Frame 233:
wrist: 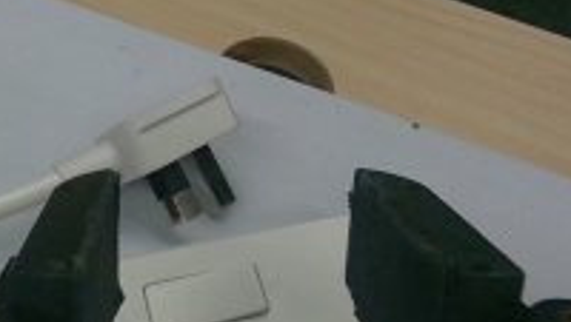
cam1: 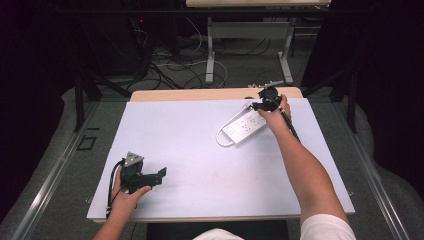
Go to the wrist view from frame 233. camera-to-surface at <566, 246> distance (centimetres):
21.5
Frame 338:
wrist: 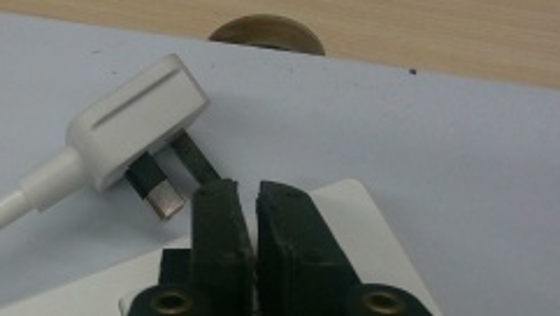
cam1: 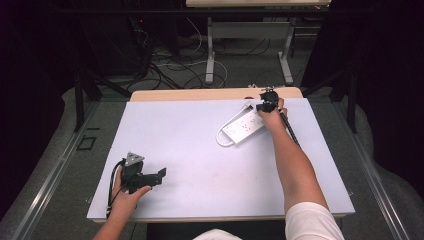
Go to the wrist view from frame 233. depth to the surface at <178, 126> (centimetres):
16.9
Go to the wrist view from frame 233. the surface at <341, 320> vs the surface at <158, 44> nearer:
surface at <341, 320>
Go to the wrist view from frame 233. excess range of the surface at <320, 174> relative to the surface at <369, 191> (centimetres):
11.1
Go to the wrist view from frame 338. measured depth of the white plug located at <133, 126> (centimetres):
12.1
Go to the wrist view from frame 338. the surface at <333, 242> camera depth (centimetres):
8.0
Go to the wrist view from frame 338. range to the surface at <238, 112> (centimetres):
16.4
